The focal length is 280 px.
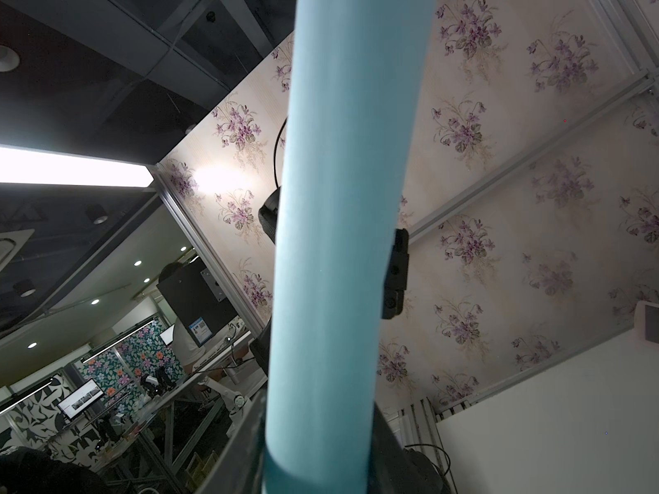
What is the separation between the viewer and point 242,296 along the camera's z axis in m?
0.783

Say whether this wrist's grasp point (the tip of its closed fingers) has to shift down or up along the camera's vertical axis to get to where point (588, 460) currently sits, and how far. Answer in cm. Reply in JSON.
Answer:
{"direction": "down", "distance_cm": 26.4}

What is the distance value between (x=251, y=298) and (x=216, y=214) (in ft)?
0.809

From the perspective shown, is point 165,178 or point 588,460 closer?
point 588,460

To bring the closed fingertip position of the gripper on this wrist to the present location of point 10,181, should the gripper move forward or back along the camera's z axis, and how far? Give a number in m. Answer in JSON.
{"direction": "forward", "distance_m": 0.301}

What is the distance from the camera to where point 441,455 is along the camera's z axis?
61.6 cm

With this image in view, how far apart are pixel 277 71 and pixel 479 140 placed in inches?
20.19

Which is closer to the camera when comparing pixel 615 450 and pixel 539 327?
pixel 615 450

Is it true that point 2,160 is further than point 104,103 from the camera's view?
No

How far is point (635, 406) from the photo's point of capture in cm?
49.8

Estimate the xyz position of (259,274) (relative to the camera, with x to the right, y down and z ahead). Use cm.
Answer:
(-20.2, 7.3, 78.0)

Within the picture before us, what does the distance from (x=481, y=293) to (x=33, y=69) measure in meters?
3.128

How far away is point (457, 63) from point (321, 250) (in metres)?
0.770

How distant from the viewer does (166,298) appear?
2.685 feet

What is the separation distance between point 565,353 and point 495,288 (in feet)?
0.684

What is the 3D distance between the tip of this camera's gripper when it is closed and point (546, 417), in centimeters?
67.6

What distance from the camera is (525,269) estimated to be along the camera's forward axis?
715mm

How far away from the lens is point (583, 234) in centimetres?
68.9

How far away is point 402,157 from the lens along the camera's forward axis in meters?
0.063

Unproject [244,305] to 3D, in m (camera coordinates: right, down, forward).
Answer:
(-0.245, 0.155, 0.775)

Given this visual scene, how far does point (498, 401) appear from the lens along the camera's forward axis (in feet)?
2.143

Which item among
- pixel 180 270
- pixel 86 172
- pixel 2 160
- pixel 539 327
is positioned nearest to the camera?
pixel 2 160

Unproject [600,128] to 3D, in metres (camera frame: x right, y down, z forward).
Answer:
(0.587, -0.242, 0.651)

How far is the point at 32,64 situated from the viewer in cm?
185.7

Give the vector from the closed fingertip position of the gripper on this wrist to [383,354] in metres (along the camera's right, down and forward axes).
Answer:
(0.154, 0.228, 0.694)

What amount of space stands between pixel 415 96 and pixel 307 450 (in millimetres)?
78

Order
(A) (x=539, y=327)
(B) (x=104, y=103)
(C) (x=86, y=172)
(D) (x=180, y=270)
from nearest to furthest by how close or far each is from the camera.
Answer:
(C) (x=86, y=172) → (A) (x=539, y=327) → (D) (x=180, y=270) → (B) (x=104, y=103)
